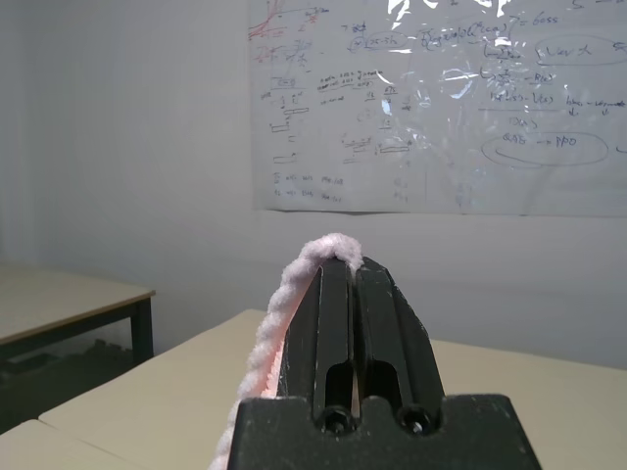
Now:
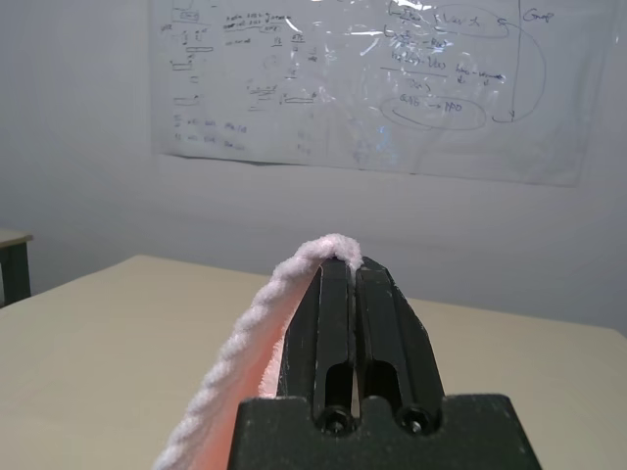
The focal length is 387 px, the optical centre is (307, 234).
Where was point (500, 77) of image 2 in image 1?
[622, 104]
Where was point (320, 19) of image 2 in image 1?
[412, 69]
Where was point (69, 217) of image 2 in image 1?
[180, 271]
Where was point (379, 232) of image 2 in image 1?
[489, 279]
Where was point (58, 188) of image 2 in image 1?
[171, 245]
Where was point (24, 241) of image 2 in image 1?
[148, 296]
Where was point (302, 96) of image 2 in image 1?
[397, 145]
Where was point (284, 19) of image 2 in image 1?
[376, 74]
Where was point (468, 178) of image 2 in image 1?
[592, 216]
